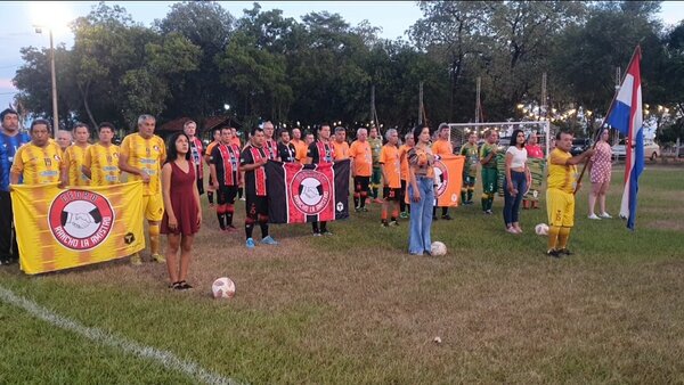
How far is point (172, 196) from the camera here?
19.1 feet

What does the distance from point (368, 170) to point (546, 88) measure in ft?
112

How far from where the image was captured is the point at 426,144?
8.03m

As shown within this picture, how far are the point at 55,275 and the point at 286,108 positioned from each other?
42.3 m

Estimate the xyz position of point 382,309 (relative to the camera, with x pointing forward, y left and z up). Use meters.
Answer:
(5.45, -0.40, -1.15)

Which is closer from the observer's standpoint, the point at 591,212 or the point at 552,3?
the point at 591,212

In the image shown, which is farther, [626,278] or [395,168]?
[395,168]

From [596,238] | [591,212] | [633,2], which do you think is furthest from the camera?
[633,2]

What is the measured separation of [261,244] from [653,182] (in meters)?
16.6

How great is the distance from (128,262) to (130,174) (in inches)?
48.6

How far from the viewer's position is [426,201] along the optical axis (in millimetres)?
7996

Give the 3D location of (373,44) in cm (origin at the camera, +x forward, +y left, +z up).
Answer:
(5909, -335, 1578)

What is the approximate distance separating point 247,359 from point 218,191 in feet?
20.6

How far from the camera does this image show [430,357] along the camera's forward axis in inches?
168

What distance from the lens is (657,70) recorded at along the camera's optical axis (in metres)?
33.9

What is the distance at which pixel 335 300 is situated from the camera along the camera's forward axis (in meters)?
5.73

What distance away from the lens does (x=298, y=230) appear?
32.8ft

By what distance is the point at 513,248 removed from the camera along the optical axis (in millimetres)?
8328

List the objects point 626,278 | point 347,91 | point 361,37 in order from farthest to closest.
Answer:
point 361,37
point 347,91
point 626,278

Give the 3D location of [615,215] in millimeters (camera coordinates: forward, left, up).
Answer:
(11617, -5737, -491)

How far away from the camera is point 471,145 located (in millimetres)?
12586

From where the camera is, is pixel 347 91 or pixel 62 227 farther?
pixel 347 91

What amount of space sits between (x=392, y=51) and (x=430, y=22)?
4001 millimetres
